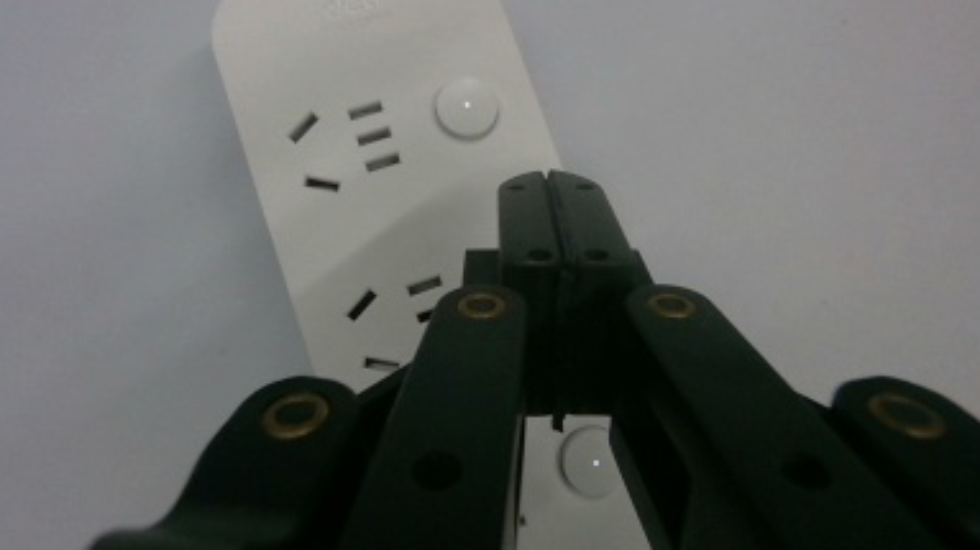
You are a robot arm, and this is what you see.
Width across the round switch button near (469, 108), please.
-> 1.4 centimeters
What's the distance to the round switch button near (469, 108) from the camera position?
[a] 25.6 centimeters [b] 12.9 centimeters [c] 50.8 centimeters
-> [b]
